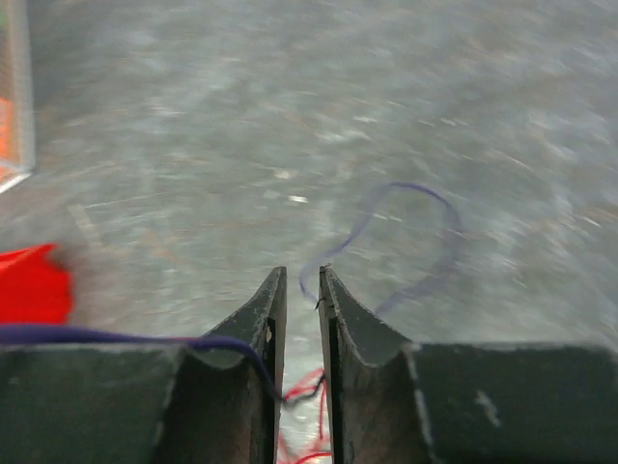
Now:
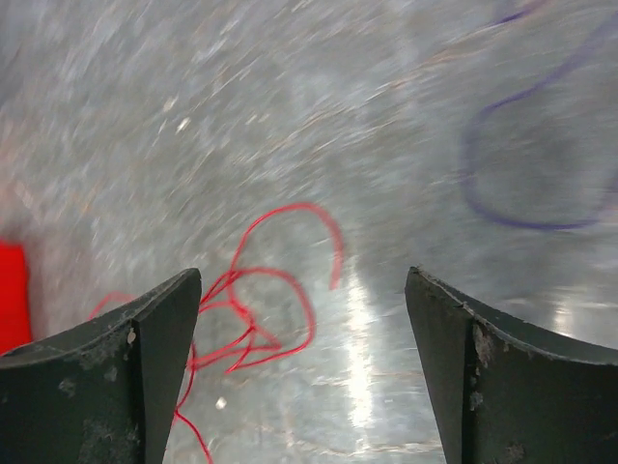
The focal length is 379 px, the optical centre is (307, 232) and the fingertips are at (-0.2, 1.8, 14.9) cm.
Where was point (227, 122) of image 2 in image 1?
[351, 212]
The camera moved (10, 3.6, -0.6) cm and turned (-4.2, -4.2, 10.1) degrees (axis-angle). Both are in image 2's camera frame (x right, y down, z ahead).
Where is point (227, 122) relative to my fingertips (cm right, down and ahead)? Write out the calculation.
Same point in image 1: (351, 212)
Lens distortion: small
Without the rotation = (351, 212) rotated by (4.2, 4.2, -10.1) degrees = (373, 174)
Parallax in x = 373 - 227 = 146 px
Pixels from centre = 373 - 307 = 66 px
Depth = (focal length * move right - pixels from centre * move ahead) / parallax = (379 * 10 - 66 * (-0.6)) / 146 = (3790 - (-39.6)) / 146 = 3829.6 / 146 = 26.2 cm
Right of the camera = (x - centre x) * depth / focal length = (227 - 307) * 26.2 / 379 = -5.5 cm
Down from the camera = (y - centre y) * depth / focal length = (122 - 232) * 26.2 / 379 = -7.6 cm
From the fingertips = (right, down, depth) - fingertips = (-5.5, -7.6, 26.2) - (-0.2, 1.8, 14.9) = (-5.3, -9.4, 11.3) cm
If I closed now, would that point be between the fingertips? no
